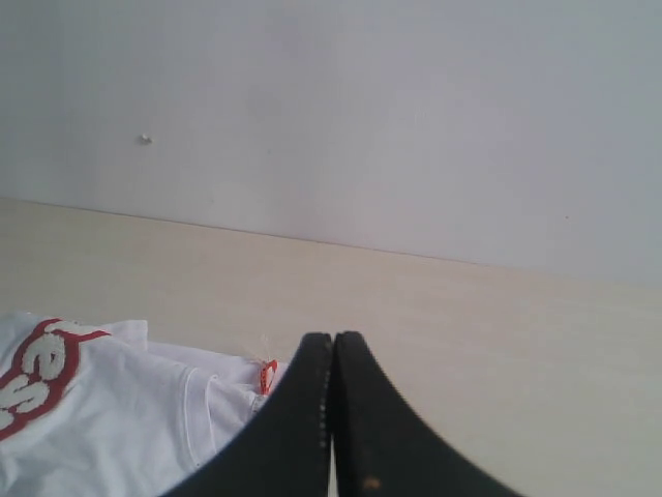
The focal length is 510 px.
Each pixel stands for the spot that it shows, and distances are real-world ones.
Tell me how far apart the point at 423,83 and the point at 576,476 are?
0.383 meters

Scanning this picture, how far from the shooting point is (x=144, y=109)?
652 millimetres

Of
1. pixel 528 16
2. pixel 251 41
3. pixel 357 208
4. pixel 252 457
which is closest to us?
pixel 252 457

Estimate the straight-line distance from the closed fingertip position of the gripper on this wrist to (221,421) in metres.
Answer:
0.340

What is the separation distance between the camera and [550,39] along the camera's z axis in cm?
48.5

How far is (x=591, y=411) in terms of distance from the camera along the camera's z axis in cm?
44.9

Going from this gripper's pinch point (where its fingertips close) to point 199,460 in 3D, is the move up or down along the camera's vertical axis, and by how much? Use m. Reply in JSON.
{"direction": "down", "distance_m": 0.146}

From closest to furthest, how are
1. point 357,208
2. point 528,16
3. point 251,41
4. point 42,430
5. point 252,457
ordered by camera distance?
1. point 252,457
2. point 42,430
3. point 528,16
4. point 251,41
5. point 357,208

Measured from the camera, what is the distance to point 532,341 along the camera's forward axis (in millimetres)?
527

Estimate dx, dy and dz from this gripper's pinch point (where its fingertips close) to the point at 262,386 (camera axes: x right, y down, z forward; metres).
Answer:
(-0.062, 0.109, 0.343)

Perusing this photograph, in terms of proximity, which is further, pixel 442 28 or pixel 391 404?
pixel 442 28

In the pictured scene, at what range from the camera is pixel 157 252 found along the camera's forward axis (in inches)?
26.46

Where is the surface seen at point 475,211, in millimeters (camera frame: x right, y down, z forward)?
(173, -21, 607)

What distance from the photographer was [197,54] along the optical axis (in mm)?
590

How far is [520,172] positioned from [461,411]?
26.8 centimetres

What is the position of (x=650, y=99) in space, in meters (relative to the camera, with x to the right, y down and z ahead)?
(0.305, -0.123, 0.490)

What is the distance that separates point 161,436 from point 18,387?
132mm

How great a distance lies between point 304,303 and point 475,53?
319mm

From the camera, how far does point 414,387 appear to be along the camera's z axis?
0.471 metres

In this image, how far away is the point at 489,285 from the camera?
0.611 meters

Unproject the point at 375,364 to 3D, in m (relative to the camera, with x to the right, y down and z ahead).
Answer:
(0.009, 0.026, 0.100)

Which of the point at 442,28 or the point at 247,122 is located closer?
the point at 442,28

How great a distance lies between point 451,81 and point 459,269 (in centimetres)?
23.4

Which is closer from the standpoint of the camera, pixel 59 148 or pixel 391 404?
pixel 391 404

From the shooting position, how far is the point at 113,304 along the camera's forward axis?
1.888 feet

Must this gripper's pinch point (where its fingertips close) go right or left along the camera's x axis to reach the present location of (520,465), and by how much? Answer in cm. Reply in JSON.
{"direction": "right", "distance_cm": 14.8}

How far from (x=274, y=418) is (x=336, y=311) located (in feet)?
1.614
